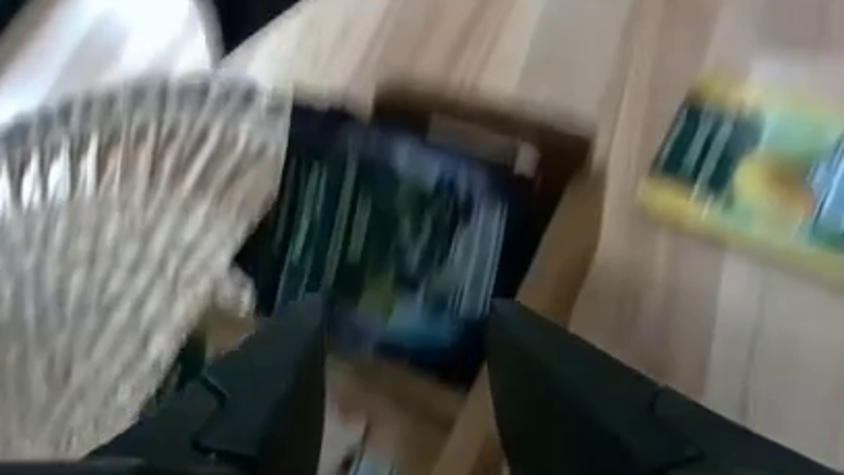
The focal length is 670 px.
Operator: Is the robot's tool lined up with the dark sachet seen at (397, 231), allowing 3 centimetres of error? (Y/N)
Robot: Y
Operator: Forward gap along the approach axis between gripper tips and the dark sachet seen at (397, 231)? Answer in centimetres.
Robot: 8.1 centimetres
